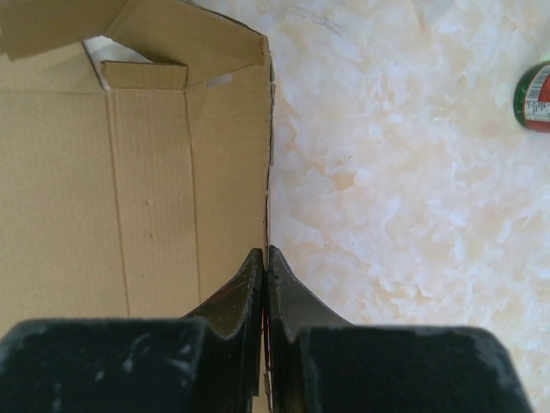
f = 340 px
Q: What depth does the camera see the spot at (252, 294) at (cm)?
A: 9.3 cm
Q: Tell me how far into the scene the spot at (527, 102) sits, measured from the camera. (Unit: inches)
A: 11.2 in
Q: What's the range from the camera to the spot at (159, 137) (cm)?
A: 22.0 cm
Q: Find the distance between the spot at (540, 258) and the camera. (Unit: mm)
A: 350 mm
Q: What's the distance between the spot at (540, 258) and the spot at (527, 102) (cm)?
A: 16.9 cm
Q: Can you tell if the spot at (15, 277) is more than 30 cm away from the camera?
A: no
